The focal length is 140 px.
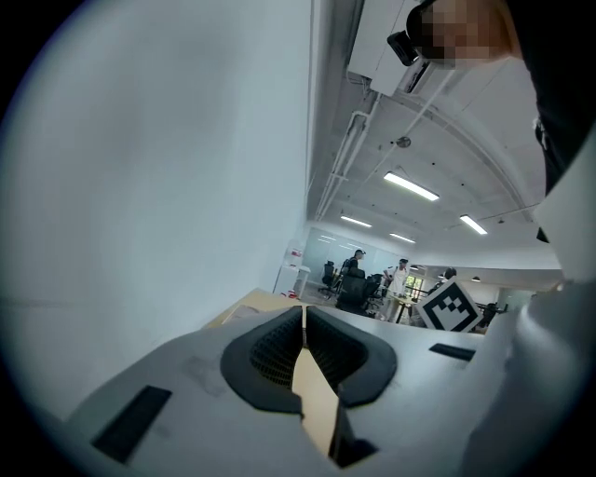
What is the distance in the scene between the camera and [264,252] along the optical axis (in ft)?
3.28

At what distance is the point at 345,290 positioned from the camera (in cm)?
238.1

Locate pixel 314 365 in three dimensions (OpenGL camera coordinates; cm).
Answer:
(4.9, -45.6, -39.8)

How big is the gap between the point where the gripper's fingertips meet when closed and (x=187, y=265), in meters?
0.35

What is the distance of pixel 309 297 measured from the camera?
12.082 ft

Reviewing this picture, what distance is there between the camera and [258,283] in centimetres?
110.2

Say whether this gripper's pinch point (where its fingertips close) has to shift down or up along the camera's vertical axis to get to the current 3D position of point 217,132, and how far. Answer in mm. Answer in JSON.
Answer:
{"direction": "up", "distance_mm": 297}

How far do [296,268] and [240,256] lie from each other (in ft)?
5.38

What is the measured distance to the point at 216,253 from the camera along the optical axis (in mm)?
423

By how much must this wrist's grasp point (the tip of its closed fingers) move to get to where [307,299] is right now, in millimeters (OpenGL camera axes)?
(182, -1540, -3341)

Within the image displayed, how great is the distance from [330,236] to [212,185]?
450.0 cm

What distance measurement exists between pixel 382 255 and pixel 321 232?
2.22 m

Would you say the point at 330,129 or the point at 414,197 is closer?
the point at 330,129

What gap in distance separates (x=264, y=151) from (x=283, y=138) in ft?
0.73

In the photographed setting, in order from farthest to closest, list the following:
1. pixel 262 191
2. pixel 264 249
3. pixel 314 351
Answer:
pixel 264 249
pixel 262 191
pixel 314 351

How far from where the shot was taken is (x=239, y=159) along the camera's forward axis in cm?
38.3

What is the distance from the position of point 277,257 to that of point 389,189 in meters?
3.67

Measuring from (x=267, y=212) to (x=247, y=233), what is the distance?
0.807 feet

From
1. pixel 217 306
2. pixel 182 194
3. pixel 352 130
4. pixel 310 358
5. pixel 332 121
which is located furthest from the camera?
pixel 332 121

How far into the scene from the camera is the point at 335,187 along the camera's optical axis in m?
3.01

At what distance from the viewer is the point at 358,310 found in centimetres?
215.1

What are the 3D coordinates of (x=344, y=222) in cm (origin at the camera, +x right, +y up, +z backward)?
(148.6, 53.3, -465.4)

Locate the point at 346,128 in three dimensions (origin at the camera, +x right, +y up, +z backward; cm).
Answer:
(81.9, 193.9, -204.7)

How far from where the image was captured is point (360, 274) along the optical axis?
257.7cm

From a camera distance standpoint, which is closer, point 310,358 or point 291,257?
point 310,358

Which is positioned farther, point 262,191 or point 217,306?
point 262,191

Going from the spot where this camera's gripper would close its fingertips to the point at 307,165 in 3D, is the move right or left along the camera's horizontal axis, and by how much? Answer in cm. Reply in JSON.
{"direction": "right", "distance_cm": 8.2}
